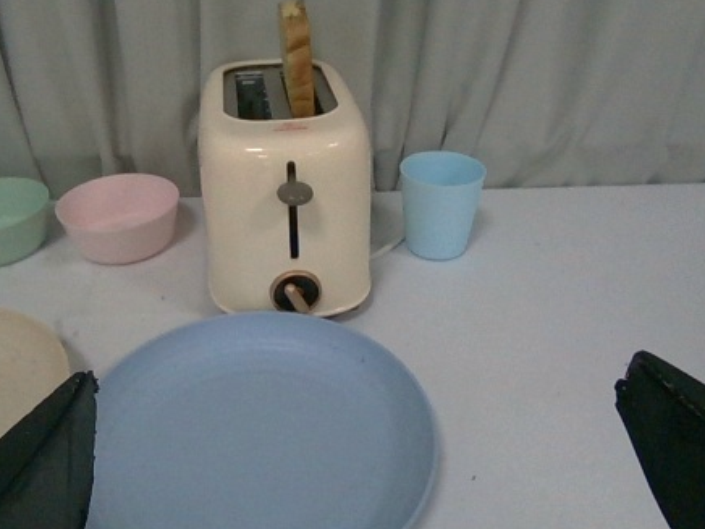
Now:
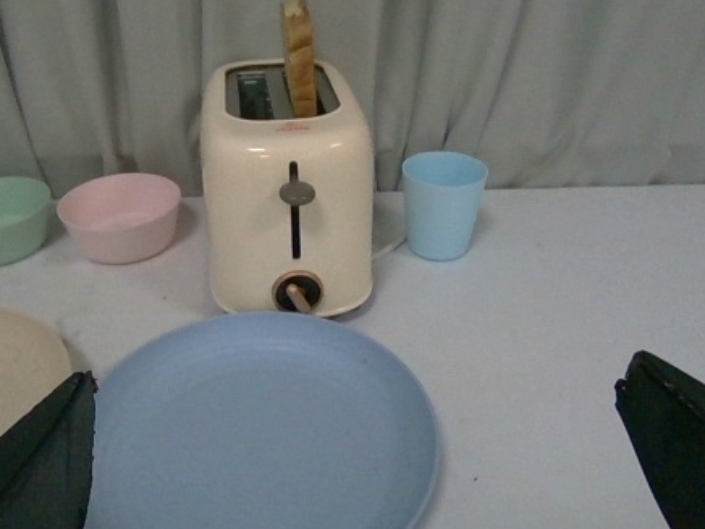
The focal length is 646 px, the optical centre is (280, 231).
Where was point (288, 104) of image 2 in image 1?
[286, 104]
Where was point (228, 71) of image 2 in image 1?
[226, 72]
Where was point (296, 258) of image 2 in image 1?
[294, 257]
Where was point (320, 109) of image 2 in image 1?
[318, 109]
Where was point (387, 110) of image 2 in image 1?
[385, 110]
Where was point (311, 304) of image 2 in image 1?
[309, 304]
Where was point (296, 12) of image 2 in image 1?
[294, 12]
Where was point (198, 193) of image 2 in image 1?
[196, 193]
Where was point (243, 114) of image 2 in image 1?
[241, 114]
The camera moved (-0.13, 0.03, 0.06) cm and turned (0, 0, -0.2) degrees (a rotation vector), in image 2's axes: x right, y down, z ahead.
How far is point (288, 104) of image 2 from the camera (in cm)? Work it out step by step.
Same point in image 1: (286, 104)
Lens distortion: small
Corrected for the turn = (286, 104) rotated by (0, 0, 0.2) degrees = (286, 104)
Disparity in x = 286 − 288 = -2 px, too small to triangulate
Estimated depth ≈ 52.5 cm
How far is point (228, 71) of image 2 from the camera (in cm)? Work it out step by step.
Same point in image 1: (226, 72)
Lens distortion: small
Corrected for the turn = (226, 72) rotated by (0, 0, 0.2) degrees = (227, 72)
Disparity in x = 227 − 228 = -1 px, too small to triangulate
Estimated depth ≈ 60.1 cm
